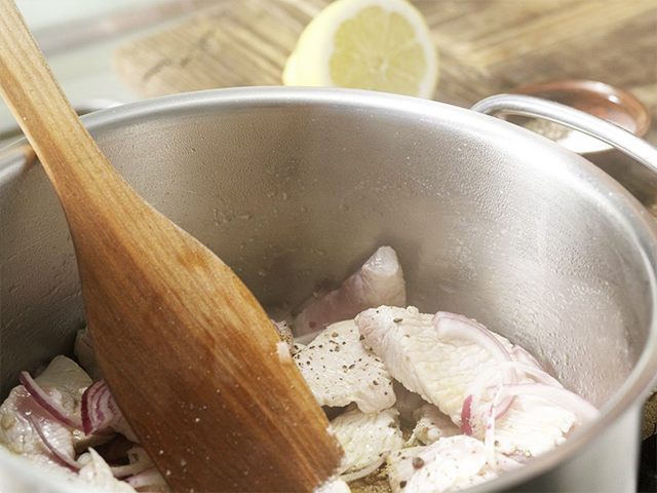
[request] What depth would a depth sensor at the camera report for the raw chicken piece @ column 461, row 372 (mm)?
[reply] roughly 337 millimetres
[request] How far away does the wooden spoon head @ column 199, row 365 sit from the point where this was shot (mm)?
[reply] roughly 320 millimetres
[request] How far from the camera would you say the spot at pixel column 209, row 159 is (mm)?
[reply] roughly 357 millimetres
